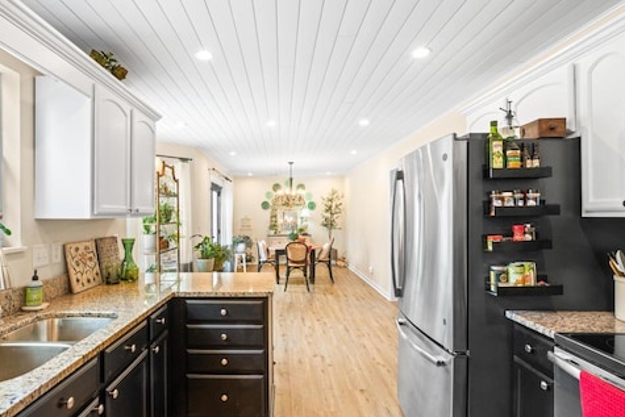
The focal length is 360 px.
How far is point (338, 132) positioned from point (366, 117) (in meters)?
0.81

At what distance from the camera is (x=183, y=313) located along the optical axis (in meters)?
2.21

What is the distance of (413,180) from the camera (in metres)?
2.35

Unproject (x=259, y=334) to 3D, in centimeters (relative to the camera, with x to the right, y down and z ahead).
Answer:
(-35, 81, 227)

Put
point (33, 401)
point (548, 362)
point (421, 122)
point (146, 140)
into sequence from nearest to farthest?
1. point (33, 401)
2. point (548, 362)
3. point (146, 140)
4. point (421, 122)

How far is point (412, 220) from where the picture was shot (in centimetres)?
238

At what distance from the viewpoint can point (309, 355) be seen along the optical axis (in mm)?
3570

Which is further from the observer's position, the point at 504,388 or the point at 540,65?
the point at 540,65

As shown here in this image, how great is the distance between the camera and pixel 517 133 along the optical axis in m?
2.12

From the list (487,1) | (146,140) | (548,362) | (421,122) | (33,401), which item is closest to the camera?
(33,401)

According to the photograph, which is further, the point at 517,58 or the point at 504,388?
the point at 517,58

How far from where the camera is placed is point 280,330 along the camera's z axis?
4.30m

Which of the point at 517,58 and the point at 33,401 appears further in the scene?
the point at 517,58

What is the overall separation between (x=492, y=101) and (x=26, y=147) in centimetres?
291

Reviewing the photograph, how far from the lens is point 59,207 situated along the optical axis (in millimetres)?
1871

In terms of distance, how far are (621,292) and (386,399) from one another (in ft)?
5.45

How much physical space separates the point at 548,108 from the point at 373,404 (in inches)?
88.6

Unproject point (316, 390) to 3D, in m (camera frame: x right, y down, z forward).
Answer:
(0.02, 1.45, 2.87)

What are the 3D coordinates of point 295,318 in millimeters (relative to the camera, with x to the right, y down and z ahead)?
(-252, 1479, 4796)

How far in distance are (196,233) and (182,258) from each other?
0.86 m

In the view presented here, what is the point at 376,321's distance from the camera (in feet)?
15.7

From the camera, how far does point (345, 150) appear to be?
6.62 meters

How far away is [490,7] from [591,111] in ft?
2.42
